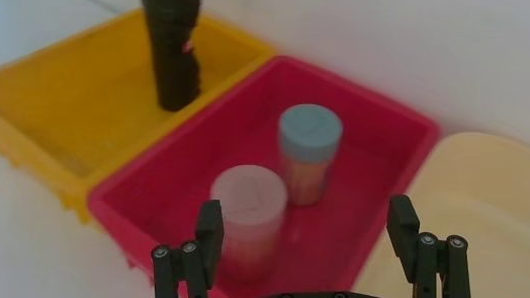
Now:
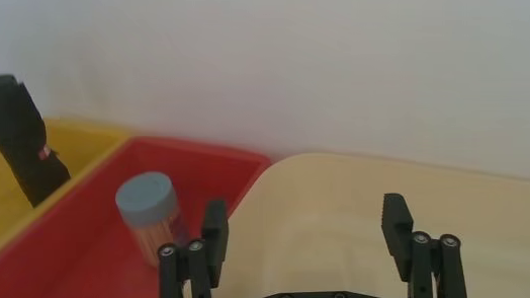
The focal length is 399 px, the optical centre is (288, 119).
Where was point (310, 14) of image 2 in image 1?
out of view
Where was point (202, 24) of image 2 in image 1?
out of view
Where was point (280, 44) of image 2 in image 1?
out of view
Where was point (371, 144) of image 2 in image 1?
[491, 124]
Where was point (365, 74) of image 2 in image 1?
[528, 51]
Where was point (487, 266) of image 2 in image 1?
out of view
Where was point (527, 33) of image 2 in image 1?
out of view
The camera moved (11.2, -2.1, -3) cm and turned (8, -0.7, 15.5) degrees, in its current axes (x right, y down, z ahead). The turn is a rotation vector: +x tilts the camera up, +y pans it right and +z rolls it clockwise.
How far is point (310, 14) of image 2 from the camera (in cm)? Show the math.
Same point in image 1: out of view, so can't triangulate
Depth ≈ 33.9 cm
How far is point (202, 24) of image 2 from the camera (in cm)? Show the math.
Same point in image 1: out of view, so can't triangulate
Depth ≈ 39.3 cm
